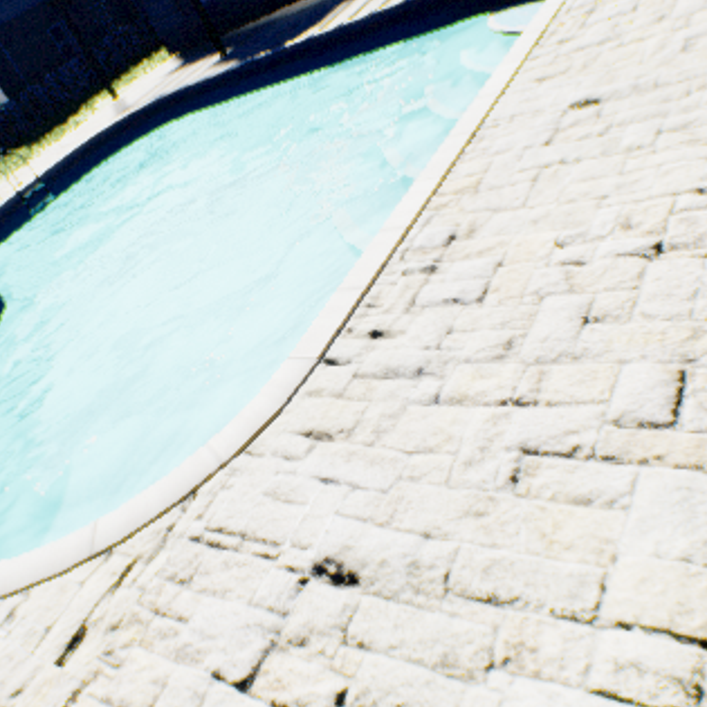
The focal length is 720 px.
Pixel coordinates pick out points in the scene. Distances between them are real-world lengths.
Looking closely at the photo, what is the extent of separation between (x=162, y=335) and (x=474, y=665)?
1061cm

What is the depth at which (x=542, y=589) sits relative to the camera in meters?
3.18

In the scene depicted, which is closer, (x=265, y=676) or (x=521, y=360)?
(x=265, y=676)

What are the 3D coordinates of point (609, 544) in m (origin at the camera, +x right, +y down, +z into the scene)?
(1.07, 0.80, 3.22)

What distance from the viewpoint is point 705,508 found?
3.18 meters

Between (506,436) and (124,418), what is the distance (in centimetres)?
836

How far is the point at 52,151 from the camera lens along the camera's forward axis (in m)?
18.7

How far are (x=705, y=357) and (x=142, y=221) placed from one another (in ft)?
56.4

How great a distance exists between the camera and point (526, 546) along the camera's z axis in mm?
3374

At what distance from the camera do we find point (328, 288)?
11483 millimetres

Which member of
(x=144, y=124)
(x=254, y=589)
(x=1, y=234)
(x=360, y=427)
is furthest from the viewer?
(x=144, y=124)

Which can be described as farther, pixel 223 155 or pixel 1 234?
pixel 223 155

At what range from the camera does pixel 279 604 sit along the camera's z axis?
3672mm

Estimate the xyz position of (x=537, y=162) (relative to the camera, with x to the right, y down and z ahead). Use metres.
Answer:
(1.53, -1.63, 6.19)

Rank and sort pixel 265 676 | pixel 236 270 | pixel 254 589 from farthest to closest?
1. pixel 236 270
2. pixel 254 589
3. pixel 265 676

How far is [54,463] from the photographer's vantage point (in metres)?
10.8

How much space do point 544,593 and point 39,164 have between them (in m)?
18.3

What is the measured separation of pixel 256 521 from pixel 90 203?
1557 centimetres

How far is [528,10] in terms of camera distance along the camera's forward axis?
11.7 meters

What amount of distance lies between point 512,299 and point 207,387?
22.2 ft

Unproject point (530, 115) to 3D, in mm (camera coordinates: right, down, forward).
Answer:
(1674, -2303, 7001)

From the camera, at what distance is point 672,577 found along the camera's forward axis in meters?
3.01
